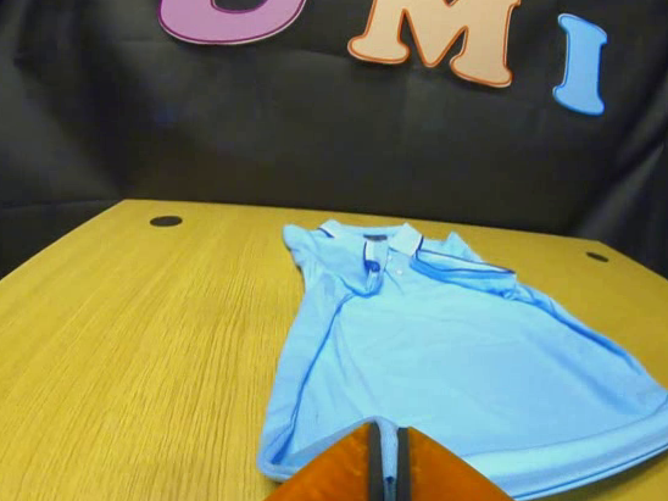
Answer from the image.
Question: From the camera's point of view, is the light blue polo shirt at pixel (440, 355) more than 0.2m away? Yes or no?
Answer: yes

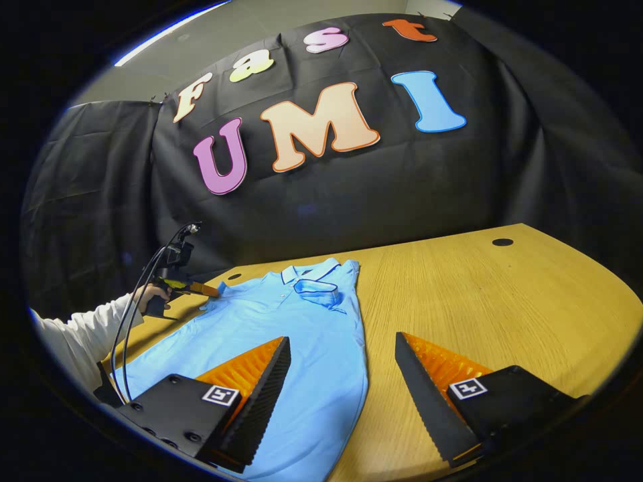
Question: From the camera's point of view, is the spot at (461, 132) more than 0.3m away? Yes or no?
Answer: yes

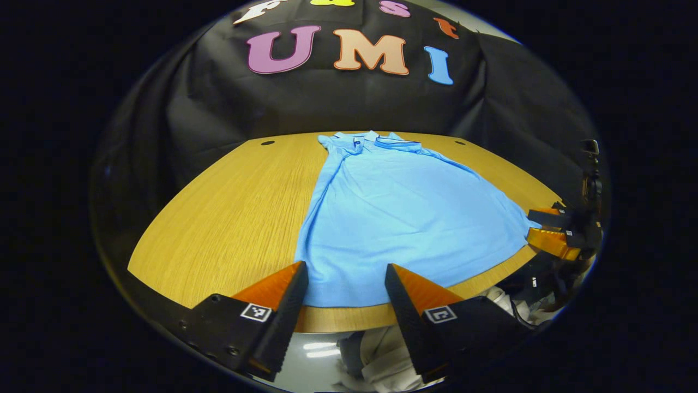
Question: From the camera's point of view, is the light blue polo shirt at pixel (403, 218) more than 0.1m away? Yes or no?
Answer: yes

